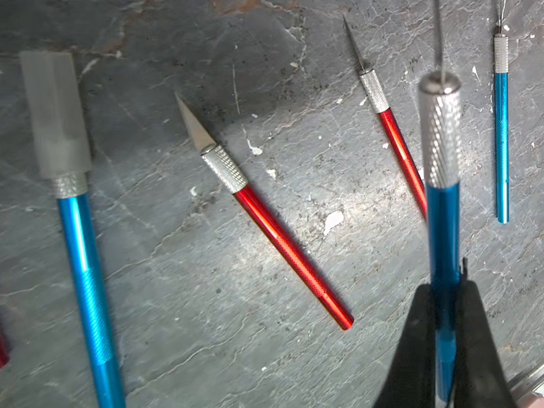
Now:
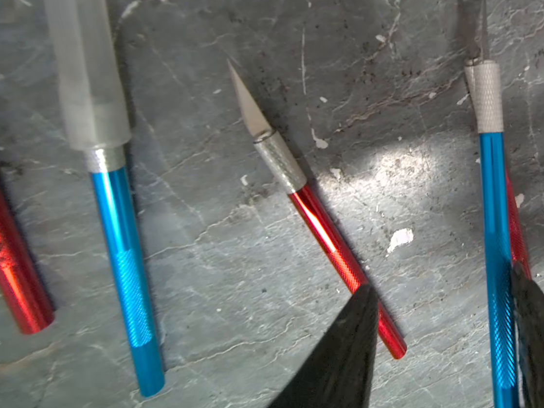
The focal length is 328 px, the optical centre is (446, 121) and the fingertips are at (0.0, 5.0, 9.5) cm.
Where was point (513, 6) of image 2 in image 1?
[387, 31]
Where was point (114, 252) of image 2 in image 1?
[78, 271]
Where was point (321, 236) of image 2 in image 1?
[267, 229]
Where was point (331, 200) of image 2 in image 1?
[270, 196]
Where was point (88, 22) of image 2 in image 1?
[60, 76]
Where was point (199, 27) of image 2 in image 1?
[149, 73]
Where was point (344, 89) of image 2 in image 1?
[270, 105]
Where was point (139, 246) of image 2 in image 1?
[100, 266]
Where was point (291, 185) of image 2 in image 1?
[234, 189]
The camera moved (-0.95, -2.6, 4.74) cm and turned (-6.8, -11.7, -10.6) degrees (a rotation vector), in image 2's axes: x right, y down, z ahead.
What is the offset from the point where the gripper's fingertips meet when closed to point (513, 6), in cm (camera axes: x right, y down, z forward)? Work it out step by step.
In image 1: (387, 31)
Lens distortion: small
Without the rotation = (387, 31) rotated by (6.8, 11.7, 10.6) degrees = (475, -15)
Disparity in x = 475 − 513 = -38 px
Pixels from centre = 475 − 446 = 29 px
Depth = (focal length × move right − pixels from centre × move ahead) ÷ disparity = (328 × (-0.95) − 29 × 4.74) ÷ (-38) = (-311.6 − 137.46) ÷ (-38) = -449.06 ÷ (-38) = 11.8 cm
Right of the camera ≈ 2.4 cm
Down from the camera ≈ -3.9 cm
From the fingertips = (right, down, depth) − fingertips = (2.4, -3.9, 11.8) − (0.0, 5.0, 9.5) = (2.4, -8.9, 2.3) cm
Is that point where the fingertips would close? no
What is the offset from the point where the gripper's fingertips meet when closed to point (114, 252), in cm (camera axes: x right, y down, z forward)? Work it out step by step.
In image 1: (78, 271)
Lens distortion: small
Without the rotation = (78, 271) rotated by (6.8, 11.7, 10.6) degrees = (197, 155)
Disparity in y = 155 − 252 = -97 px
Pixels from centre = 155 − 121 = 34 px
Depth = (focal length × move down − pixels from centre × move ahead) ÷ disparity = (328 × (-2.6) − 34 × 4.74) ÷ (-97) = (-852.8 − 161.16) ÷ (-97) = -1013.96 ÷ (-97) = 10.5 cm
Right of the camera ≈ -10.7 cm
Down from the camera ≈ 3.9 cm
From the fingertips = (right, down, depth) − fingertips = (-10.7, 3.9, 10.5) − (0.0, 5.0, 9.5) = (-10.7, -1.1, 1.0) cm
Is that point where the fingertips would close? no
